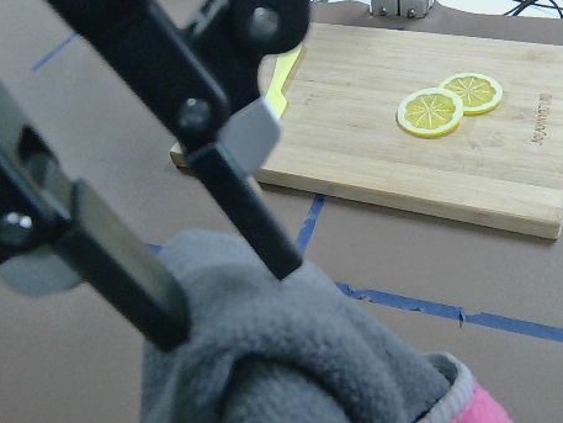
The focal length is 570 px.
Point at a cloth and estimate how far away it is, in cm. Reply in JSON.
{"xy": [286, 376], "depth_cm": 12.3}
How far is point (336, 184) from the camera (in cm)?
45.7
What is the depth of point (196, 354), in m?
0.124
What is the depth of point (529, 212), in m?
0.413
